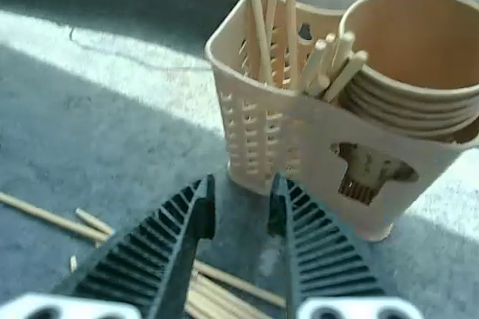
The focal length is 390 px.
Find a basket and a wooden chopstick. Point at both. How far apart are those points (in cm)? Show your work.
Basket: at (279, 129), depth ≈ 24.0 cm
Wooden chopstick: at (3, 197), depth ≈ 33.2 cm
Difference across the image ≈ 23.2 cm
Depth difference = 33.2 - 24.0 = 9.2 cm
Total distance = sqrt(difference across the image^2 + depth difference^2) = sqrt(23.2^2 + 9.2^2) = 25.0 cm
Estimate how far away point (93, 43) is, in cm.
45.0
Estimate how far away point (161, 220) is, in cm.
10.6
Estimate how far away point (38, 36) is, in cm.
45.7
